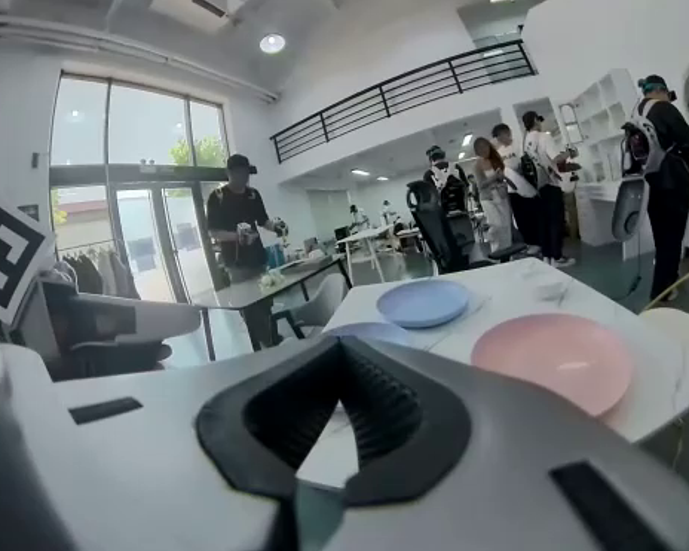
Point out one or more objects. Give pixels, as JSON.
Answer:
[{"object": "pink plate", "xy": [554, 360]}]

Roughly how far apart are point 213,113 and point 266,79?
6.398 ft

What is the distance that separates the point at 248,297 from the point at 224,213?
77.3 centimetres

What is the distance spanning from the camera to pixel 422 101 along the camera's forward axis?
3338 mm

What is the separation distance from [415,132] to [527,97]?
218.2 centimetres

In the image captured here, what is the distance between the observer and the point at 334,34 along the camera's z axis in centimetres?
333.1

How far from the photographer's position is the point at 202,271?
383.2cm

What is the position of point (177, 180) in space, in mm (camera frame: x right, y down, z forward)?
(-3070, -1604, 3250)

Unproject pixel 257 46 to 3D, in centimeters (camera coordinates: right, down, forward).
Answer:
(-212.2, -531.9, 340.0)

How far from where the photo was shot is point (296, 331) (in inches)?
46.92

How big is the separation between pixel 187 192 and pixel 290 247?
2.58 m

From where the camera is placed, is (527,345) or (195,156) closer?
(527,345)

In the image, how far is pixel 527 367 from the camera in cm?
30.5

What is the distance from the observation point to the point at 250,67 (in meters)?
3.82

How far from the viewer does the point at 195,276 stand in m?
3.70

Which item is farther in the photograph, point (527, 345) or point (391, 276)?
point (391, 276)

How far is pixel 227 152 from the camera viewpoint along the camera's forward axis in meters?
4.17

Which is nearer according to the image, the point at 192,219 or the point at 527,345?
the point at 527,345
